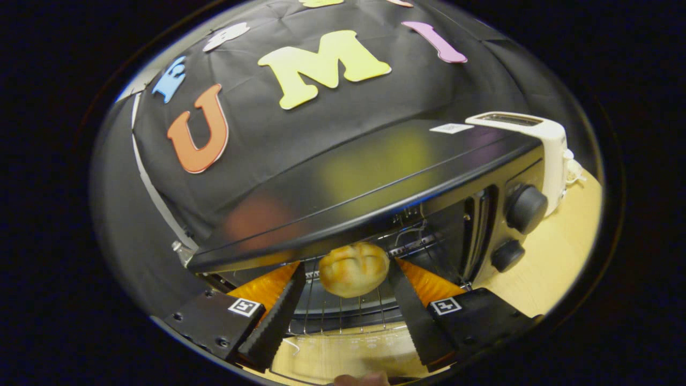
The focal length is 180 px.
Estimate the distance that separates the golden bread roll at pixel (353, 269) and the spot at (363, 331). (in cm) 13.5 cm
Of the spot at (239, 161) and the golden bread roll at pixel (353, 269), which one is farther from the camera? the spot at (239, 161)
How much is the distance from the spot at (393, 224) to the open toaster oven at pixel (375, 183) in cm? 3.4 cm
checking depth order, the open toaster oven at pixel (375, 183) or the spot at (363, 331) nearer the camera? the open toaster oven at pixel (375, 183)
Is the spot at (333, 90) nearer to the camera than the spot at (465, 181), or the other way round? the spot at (465, 181)
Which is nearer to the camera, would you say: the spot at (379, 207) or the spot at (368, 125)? the spot at (379, 207)
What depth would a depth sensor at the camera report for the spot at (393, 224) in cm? 7.7 cm
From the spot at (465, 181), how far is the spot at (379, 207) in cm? 4.4 cm
